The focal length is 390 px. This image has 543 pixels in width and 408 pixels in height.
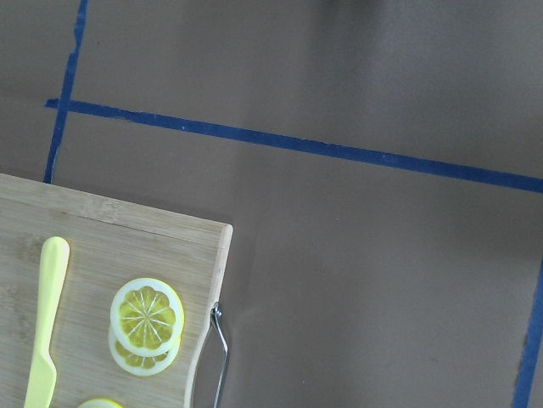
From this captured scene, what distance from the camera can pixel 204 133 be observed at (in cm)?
32.2

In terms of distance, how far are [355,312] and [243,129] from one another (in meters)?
0.168

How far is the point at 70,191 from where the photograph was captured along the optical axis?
0.322m

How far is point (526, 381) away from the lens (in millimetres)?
277

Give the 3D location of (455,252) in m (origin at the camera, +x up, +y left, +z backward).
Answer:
(-0.036, -0.134, -0.288)

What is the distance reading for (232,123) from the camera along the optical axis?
1.044 ft

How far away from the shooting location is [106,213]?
31.6 centimetres

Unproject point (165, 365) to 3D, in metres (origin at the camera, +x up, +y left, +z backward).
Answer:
(-0.124, 0.082, -0.300)

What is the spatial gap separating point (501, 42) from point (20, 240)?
0.408m

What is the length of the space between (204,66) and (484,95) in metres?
0.216

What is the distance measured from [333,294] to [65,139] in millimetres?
263

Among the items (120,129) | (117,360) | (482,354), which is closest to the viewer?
(482,354)

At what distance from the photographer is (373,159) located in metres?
0.299

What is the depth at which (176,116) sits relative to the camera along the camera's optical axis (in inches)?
12.84

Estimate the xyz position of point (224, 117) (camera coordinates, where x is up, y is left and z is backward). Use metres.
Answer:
(0.069, 0.039, -0.319)

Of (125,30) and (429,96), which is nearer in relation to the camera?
(429,96)

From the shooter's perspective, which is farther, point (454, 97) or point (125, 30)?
point (125, 30)

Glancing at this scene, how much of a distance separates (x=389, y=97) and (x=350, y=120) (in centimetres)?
3.3

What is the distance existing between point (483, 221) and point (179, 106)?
252 millimetres

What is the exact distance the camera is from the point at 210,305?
0.989 ft

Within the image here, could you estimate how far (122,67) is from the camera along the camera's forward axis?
0.336 metres

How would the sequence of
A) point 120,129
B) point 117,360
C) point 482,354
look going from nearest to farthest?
point 482,354 < point 117,360 < point 120,129
